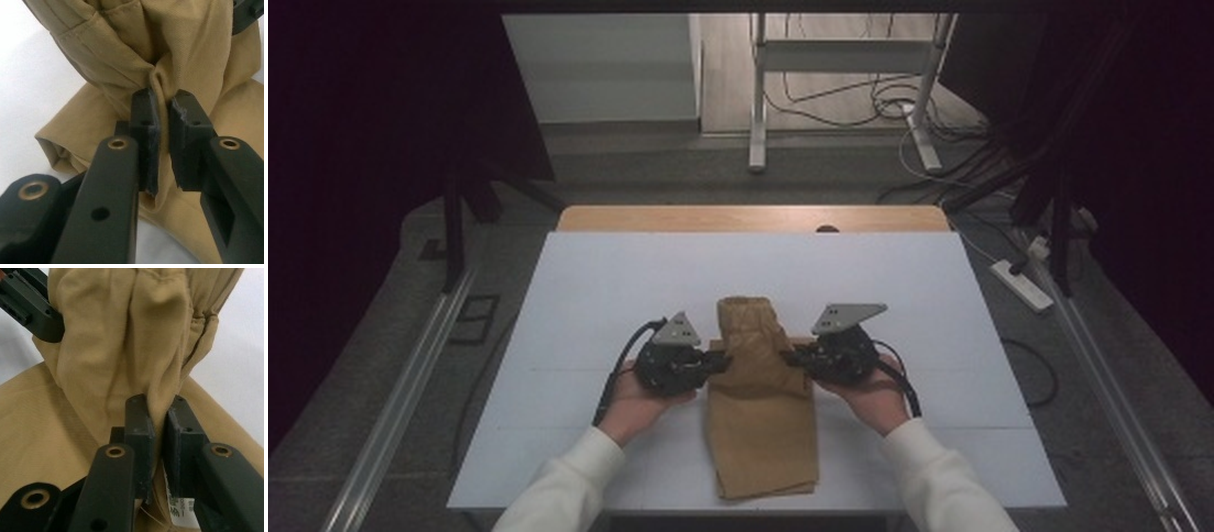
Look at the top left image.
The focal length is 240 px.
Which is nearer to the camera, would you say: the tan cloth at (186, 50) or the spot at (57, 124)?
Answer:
tan cloth at (186, 50)
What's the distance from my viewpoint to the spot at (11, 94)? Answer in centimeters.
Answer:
19.2
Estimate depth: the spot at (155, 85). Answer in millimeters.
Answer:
95
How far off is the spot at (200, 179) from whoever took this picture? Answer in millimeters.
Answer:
81
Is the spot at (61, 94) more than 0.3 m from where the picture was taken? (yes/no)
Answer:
no
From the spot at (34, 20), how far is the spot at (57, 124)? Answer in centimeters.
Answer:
15.7
